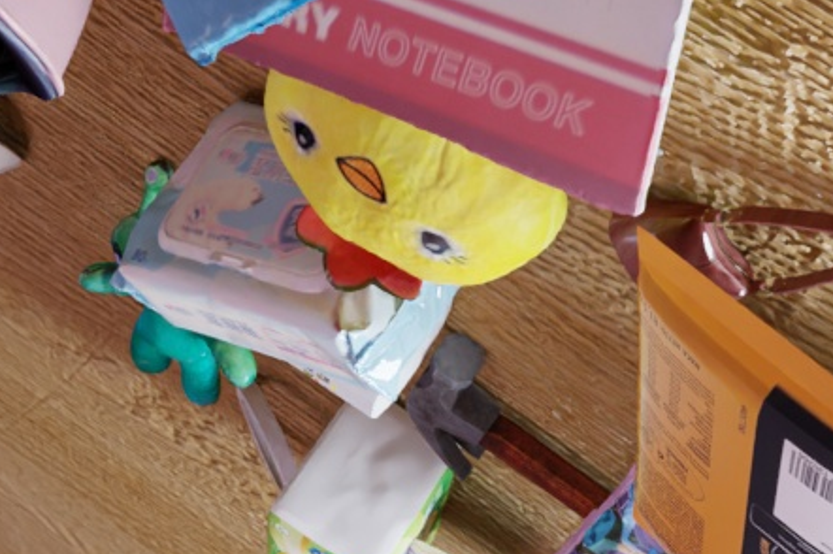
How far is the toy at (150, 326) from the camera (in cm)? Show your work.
Opposite edges: (148, 165), (246, 389)
Physical size ≈ 14.7 cm
Size in pixels = √((246 - 148)² + (389 - 165)²) = 244 px
Focal length ≈ 1730 px
Distance from the camera = focal length · physical size / size in pixels = 1730 · 14.7 / 244 = 104.2 cm
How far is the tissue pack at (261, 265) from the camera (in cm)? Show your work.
Opposite edges: (163, 183), (419, 370)
Physical size ≈ 14.9 cm
Size in pixels = √((419 - 163)² + (370 - 183)²) = 317 px
Distance from the camera = focal length · physical size / size in pixels = 1730 · 14.9 / 317 = 81.3 cm
